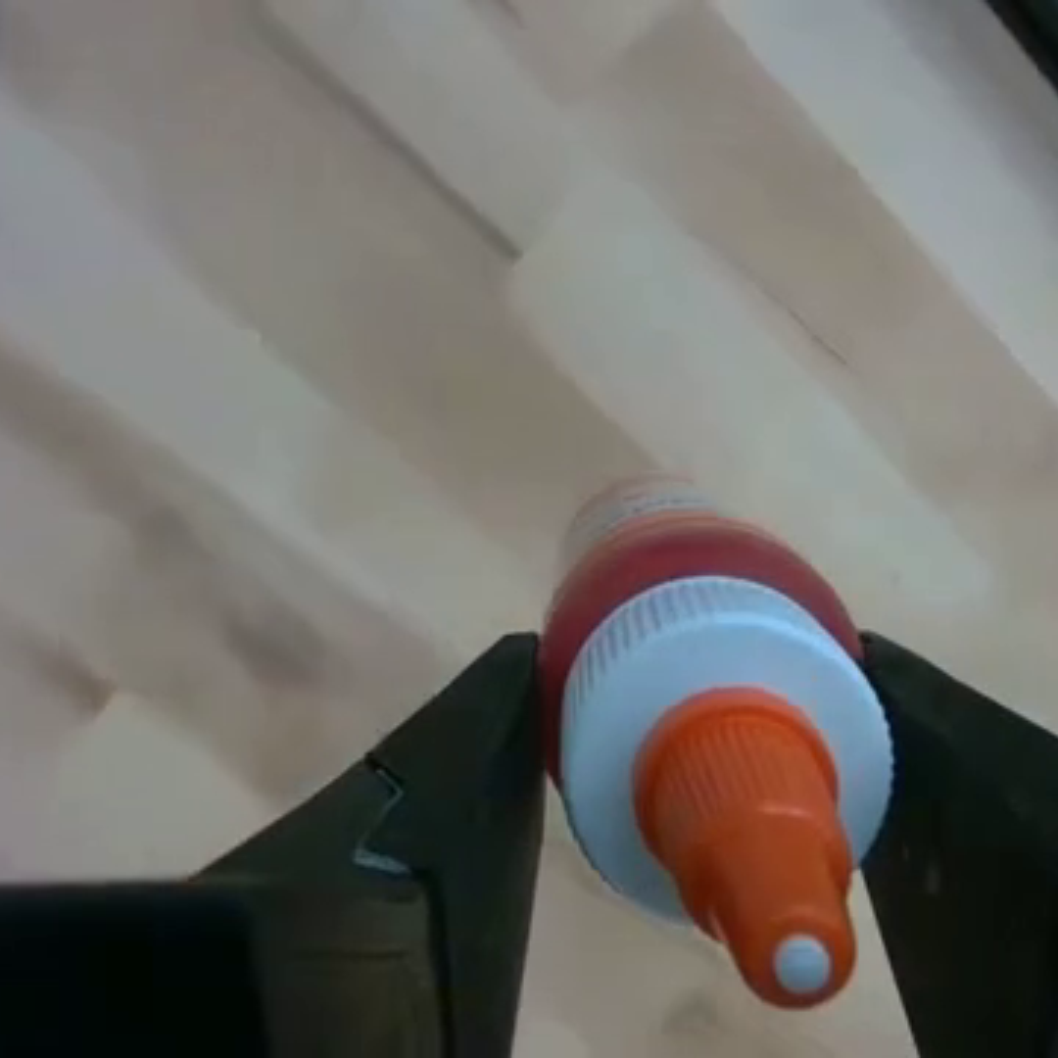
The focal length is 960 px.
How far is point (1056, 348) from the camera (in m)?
0.265
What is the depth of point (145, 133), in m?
0.218
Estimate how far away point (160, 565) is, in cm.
23.4
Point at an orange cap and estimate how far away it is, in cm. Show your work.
Position in the image: (736, 777)
Endpoints: (681, 707), (848, 976)
Apparent size = √((848 - 681)² + (976 - 707)²) = 317 px
Actual size ≈ 2.5 cm
Depth = focal length · actual size / apparent size = 960 · 2.5 / 317 = 7.6 cm
